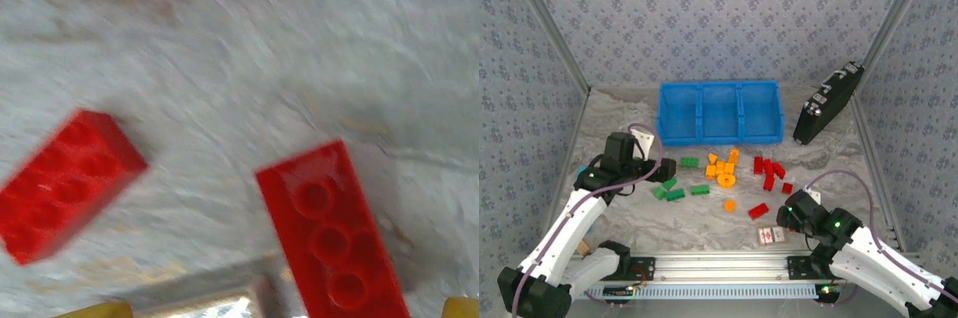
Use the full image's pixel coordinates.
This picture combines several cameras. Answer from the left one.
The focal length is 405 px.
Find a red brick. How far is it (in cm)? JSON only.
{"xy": [329, 241], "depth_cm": 13.6}
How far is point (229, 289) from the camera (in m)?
0.151
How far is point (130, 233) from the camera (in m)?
0.171
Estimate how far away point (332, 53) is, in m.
0.153
